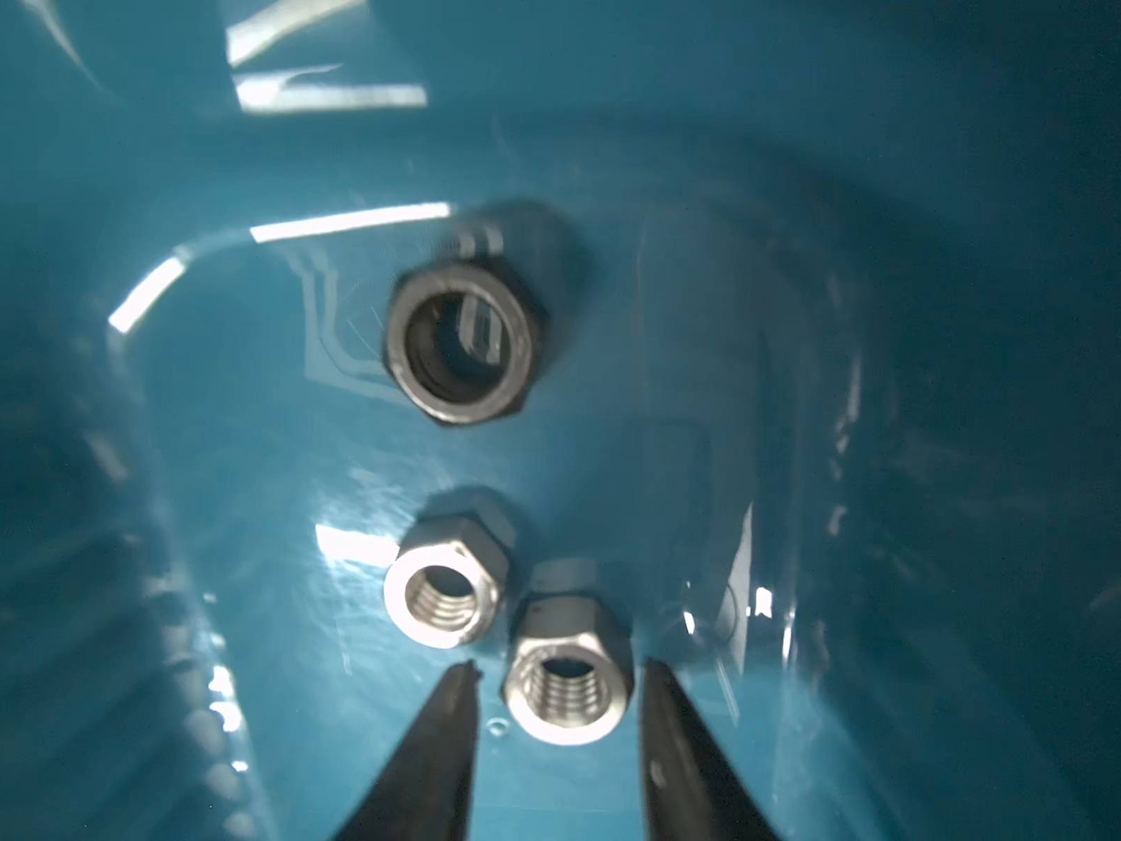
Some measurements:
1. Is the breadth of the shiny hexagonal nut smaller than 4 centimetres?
yes
